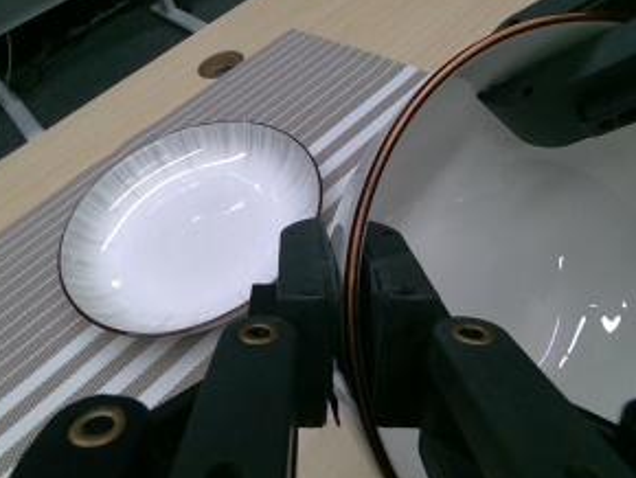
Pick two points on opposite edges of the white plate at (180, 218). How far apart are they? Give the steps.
Physical size: about 17.8 cm
Edges: (86, 313), (292, 139)
Size in pixels = sqrt((292 - 86)^2 + (313 - 139)^2) = 270 px
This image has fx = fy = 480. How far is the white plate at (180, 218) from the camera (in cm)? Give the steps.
Distance = focal length * physical size / size in pixels = 480 * 17.8 / 270 = 31.6 cm
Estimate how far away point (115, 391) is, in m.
0.279
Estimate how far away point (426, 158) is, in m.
0.119
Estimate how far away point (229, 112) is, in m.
0.431
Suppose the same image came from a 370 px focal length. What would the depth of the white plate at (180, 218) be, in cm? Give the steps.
Distance = focal length * physical size / size in pixels = 370 * 17.8 / 270 = 24.4 cm
